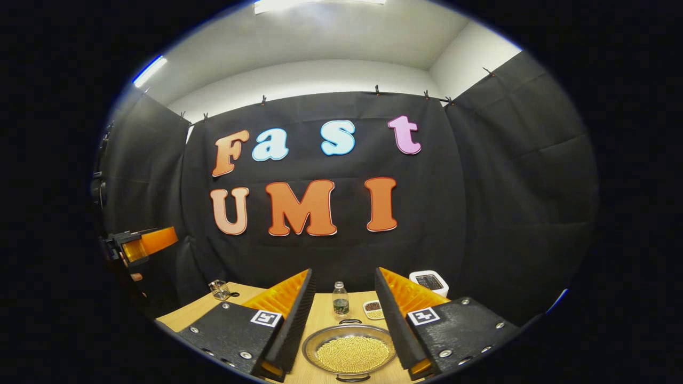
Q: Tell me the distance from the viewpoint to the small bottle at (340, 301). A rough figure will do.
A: 0.48 metres
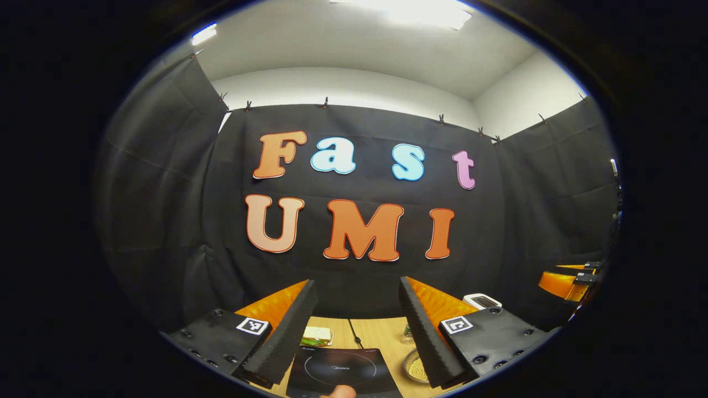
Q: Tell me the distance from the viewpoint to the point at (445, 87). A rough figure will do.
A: 1.75 metres
